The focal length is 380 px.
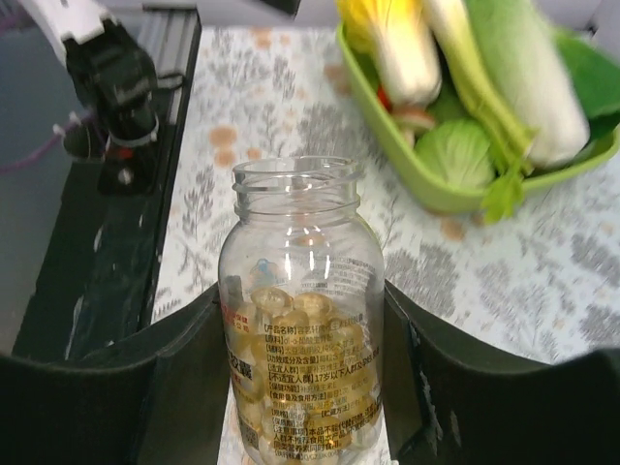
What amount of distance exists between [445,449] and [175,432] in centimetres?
5.4

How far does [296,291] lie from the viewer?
10.1 cm

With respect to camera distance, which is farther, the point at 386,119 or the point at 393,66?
the point at 393,66

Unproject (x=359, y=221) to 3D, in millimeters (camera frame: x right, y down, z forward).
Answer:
(15, -5, 115)

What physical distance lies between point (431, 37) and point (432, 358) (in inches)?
20.66

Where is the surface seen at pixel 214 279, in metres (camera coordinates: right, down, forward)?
(-0.106, 0.047, 0.423)

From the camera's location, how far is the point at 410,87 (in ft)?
1.560

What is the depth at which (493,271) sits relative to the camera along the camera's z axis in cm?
44.0

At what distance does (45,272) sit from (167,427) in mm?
438

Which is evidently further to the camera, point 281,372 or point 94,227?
point 94,227

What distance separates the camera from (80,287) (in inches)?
16.24

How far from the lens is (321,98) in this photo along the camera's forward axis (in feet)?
1.885

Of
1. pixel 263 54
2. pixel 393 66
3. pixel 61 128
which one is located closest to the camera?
pixel 393 66

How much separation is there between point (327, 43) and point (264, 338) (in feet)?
2.137

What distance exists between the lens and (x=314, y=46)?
63.9 centimetres

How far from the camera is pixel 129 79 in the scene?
412 millimetres

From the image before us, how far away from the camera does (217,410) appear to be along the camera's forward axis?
112mm
